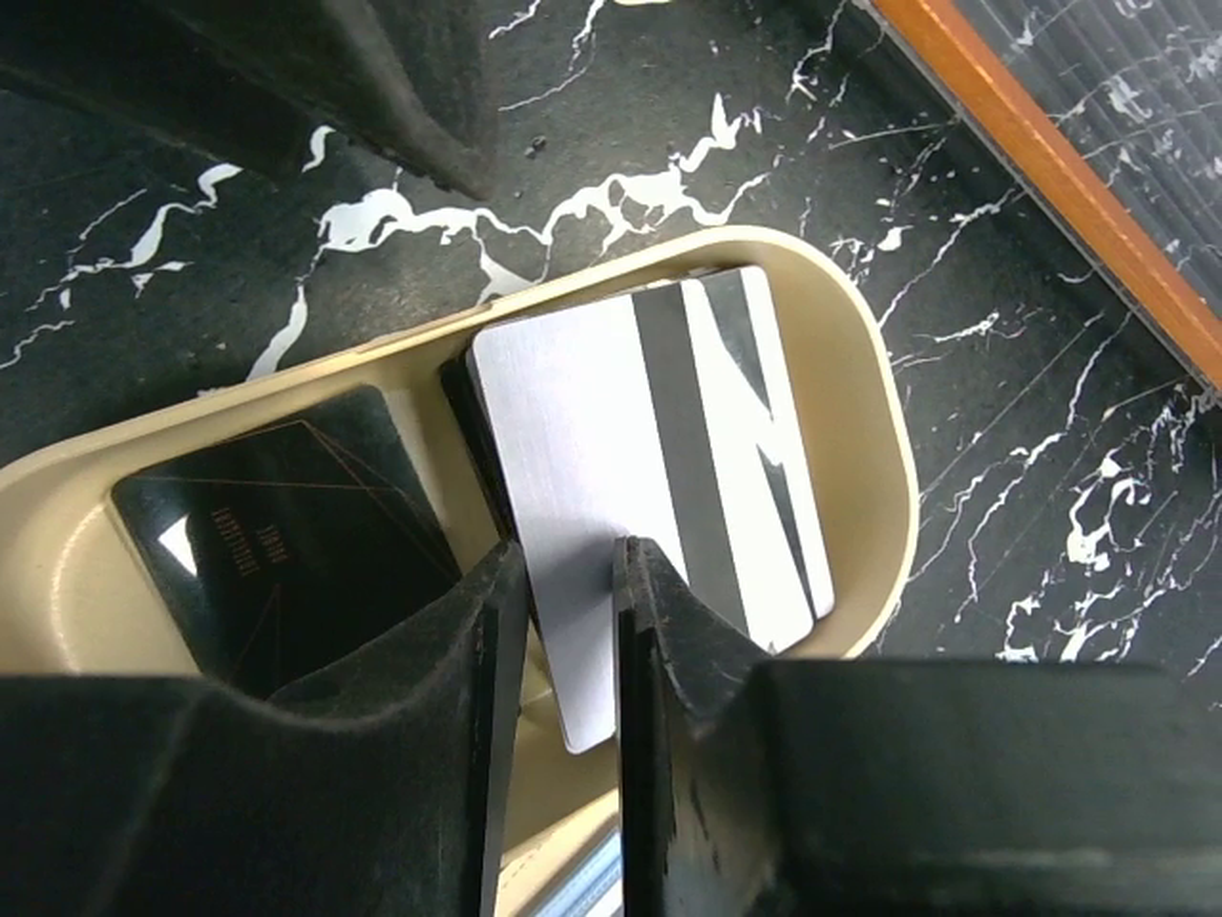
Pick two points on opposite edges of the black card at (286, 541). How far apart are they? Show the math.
Actual size ≈ 5.5 cm
Edge pixels: (167, 602), (418, 476)
Apparent size = √((418 - 167)² + (602 - 476)²) = 281 px
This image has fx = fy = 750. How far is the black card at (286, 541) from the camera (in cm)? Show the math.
Distance = focal length · actual size / apparent size = 750 · 5.5 / 281 = 14.7 cm
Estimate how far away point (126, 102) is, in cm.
9.7
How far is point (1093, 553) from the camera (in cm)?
26.5
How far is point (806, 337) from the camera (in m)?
0.174
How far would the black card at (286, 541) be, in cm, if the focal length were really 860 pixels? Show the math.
Distance = focal length · actual size / apparent size = 860 · 5.5 / 281 = 16.8 cm
